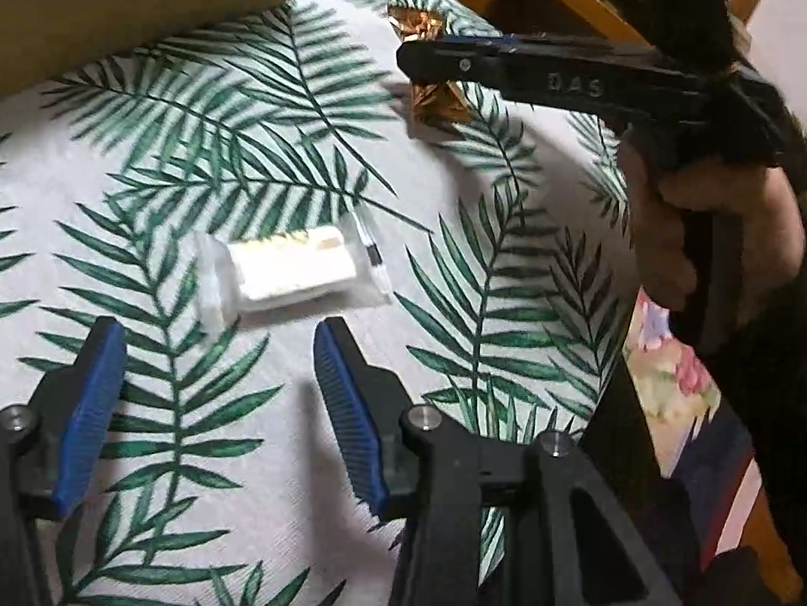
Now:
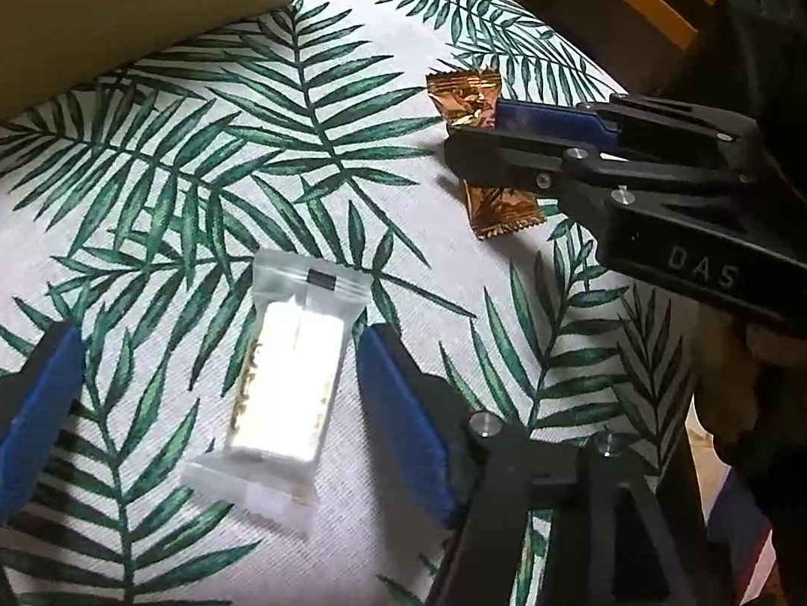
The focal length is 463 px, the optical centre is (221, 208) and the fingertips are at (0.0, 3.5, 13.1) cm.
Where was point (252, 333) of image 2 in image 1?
[267, 230]
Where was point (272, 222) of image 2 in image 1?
[278, 157]
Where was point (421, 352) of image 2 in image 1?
[392, 254]
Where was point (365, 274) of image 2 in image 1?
[348, 196]
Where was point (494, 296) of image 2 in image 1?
[446, 219]
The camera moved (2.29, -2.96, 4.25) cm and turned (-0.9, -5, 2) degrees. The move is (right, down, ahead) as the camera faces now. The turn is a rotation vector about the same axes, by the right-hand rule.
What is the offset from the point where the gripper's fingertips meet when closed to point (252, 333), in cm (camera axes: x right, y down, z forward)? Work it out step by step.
Same point in image 1: (267, 230)
Lens distortion: small
Corrected for the turn = (267, 230) rotated by (0.9, 5, -2) degrees = (309, 221)
Parallax in y = 221 - 333 = -112 px
Pixels from centre = 221 - 208 = 13 px
Depth = (focal length × move down - pixels from centre × move ahead) / parallax = (463 × (-2.96) - 13 × 4.25) / (-112) = (-1370.48 - 55.25) / (-112) = -1425.73 / (-112) = 12.7 cm
Right of the camera = (x - centre x) × depth / focal length = (252 - 221) × 12.7 / 463 = 0.9 cm
Down from the camera = (y - centre y) × depth / focal length = (333 - 208) × 12.7 / 463 = 3.4 cm
From the fingertips = (right, down, depth) - fingertips = (0.9, 3.4, 12.7) - (0.0, 3.5, 13.1) = (0.9, -0.1, -0.4) cm
Between the fingers? yes
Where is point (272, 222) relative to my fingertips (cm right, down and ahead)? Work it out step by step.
Same point in image 1: (278, 157)
Lens distortion: small
Corrected for the turn = (278, 157) rotated by (0.9, 5, -2) degrees = (318, 146)
Parallax in y = 146 - 222 = -76 px
Pixels from centre = 146 - 208 = -62 px
Depth = (focal length × move down - pixels from centre × move ahead) / parallax = (463 × (-2.96) - (-62) × 4.25) / (-76) = (-1370.48 - (-263.5)) / (-76) = -1106.98 / (-76) = 14.6 cm
Right of the camera = (x - centre x) × depth / focal length = (272 - 221) × 14.6 / 463 = 1.6 cm
Down from the camera = (y - centre y) × depth / focal length = (222 - 208) × 14.6 / 463 = 0.4 cm
From the fingertips = (right, down, depth) - fingertips = (1.6, 0.4, 14.6) - (0.0, 3.5, 13.1) = (1.6, -3.1, 1.5) cm
Between the fingers? no
